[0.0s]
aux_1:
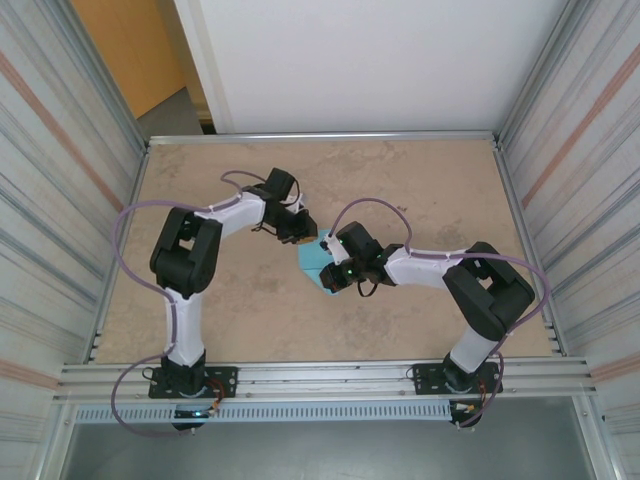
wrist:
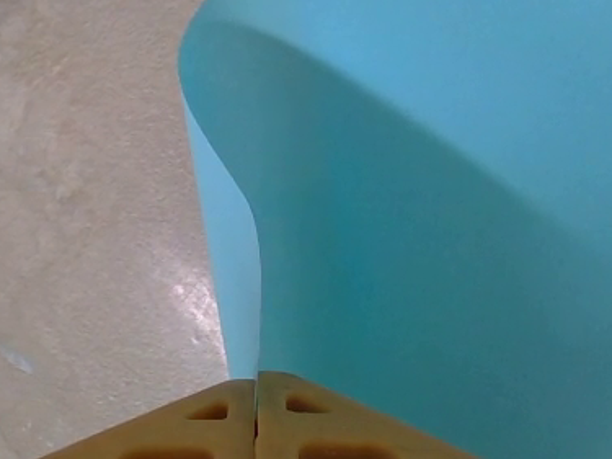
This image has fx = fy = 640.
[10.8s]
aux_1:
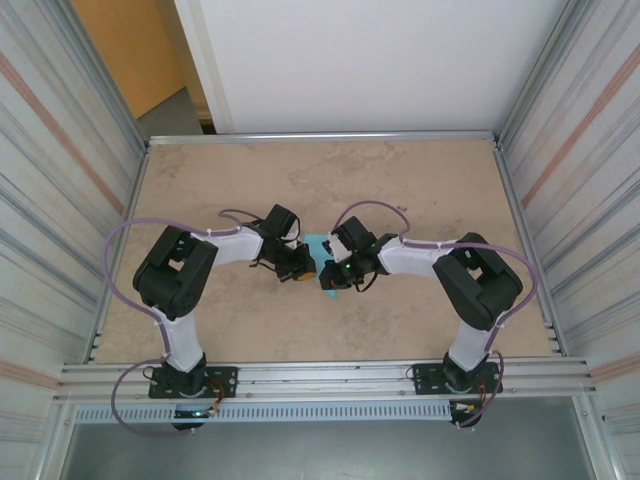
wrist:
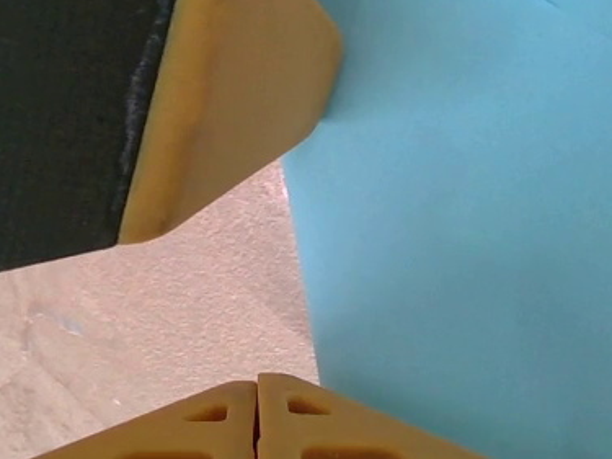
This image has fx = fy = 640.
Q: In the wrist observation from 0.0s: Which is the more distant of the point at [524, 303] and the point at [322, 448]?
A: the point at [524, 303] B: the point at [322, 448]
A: A
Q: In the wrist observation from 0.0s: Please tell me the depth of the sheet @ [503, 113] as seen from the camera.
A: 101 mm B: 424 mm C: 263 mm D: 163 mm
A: A
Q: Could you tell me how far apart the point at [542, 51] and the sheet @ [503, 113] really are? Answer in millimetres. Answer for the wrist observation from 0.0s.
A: 11 mm
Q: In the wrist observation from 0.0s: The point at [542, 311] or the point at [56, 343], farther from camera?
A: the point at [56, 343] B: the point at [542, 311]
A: A
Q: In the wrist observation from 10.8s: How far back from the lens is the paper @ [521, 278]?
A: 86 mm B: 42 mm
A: A
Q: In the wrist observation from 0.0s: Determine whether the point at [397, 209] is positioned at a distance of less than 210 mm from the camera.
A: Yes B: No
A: A
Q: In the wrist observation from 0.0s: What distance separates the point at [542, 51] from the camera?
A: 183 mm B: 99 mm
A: B
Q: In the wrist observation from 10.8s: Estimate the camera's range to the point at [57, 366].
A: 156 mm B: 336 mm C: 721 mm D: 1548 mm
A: A
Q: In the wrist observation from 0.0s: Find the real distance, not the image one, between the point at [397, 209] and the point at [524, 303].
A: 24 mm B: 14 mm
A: A
